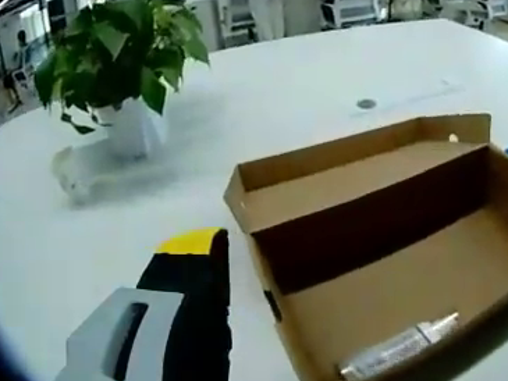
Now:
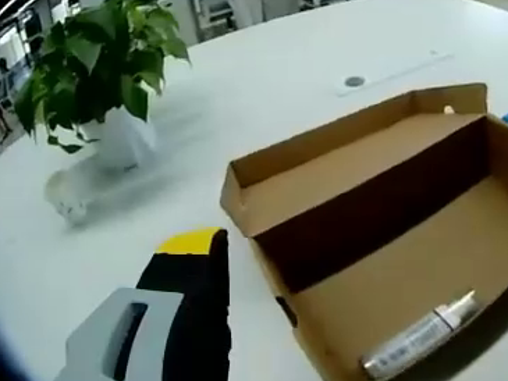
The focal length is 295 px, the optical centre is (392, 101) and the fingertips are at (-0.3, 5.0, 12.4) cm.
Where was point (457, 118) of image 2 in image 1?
[460, 146]
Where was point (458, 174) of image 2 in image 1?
[457, 199]
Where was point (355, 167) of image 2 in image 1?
[357, 182]
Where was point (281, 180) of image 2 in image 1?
[285, 187]
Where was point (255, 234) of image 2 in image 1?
[253, 231]
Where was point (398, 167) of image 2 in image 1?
[398, 185]
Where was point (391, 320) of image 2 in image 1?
[373, 330]
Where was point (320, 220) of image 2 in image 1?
[318, 226]
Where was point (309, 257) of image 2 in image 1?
[303, 261]
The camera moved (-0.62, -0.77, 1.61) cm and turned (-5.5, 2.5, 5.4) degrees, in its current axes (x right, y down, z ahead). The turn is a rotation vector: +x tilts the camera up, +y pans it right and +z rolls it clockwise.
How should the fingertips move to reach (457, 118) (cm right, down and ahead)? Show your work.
Match in image 1: (460, 146)
Lens distortion: small
With the camera's turn undone = (460, 146) rotated by (5.5, -2.5, -5.4) degrees = (449, 111)
Parallax in x = 449 − 457 = -8 px, too small to triangulate
Depth by eye ≈ 36.0 cm
Right of the camera ≈ 8.1 cm
Down from the camera ≈ 2.1 cm
From the fingertips = (right, down, depth) − fingertips = (8.1, 2.1, 36.0) − (-0.3, 5.0, 12.4) = (8.4, -2.9, 23.6) cm
Is that point where the fingertips would close? no
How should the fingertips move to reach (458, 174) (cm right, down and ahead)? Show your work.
Match in image 1: (457, 199)
Lens distortion: too large to triangulate
Depth by eye ≈ 34.6 cm
Right of the camera ≈ 8.1 cm
Down from the camera ≈ 8.9 cm
From the fingertips = (right, down, depth) − fingertips = (8.1, 8.9, 34.6) − (-0.3, 5.0, 12.4) = (8.4, 3.9, 22.2) cm
Is that point where the fingertips would close? no
